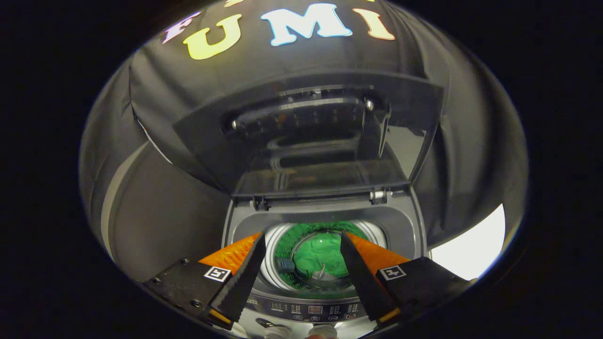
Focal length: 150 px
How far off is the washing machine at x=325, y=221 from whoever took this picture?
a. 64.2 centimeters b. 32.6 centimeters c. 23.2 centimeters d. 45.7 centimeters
b
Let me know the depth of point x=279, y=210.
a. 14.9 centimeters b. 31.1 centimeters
b
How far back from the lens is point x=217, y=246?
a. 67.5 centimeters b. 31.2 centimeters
b
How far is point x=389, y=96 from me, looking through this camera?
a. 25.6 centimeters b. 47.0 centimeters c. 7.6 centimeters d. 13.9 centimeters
d
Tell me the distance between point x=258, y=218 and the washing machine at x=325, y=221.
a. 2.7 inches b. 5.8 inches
b
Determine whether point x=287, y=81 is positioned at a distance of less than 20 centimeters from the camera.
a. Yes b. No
a
